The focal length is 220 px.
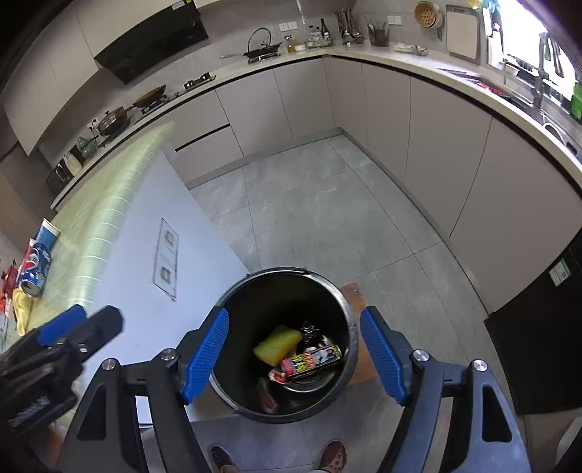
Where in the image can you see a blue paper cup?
(47, 233)

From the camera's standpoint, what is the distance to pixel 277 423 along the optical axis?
0.23 metres

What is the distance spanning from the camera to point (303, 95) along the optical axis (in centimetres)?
142.4

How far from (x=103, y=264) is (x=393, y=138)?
1.34 m

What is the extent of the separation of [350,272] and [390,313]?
0.28 m

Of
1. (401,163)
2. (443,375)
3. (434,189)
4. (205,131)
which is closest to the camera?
(443,375)

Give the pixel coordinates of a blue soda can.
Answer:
(35,267)

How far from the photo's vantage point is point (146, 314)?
1.071 feet

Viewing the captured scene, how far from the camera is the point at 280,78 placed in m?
1.26

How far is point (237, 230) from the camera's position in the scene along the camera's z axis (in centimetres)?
140.4

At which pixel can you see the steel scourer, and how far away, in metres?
(309, 331), 0.478 metres

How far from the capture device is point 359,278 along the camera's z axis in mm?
1037

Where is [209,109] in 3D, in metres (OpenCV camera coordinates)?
(-0.618, -1.040, 1.318)

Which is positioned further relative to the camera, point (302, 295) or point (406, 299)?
point (406, 299)

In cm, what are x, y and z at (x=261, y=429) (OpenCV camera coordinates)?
(-13.7, 76.2, 72.5)

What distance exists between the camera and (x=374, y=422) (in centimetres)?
65.3

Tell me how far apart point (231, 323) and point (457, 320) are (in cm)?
97.5

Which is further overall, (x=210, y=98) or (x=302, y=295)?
(x=210, y=98)

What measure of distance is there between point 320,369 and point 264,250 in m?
0.90

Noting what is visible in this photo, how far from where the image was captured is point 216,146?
1595mm
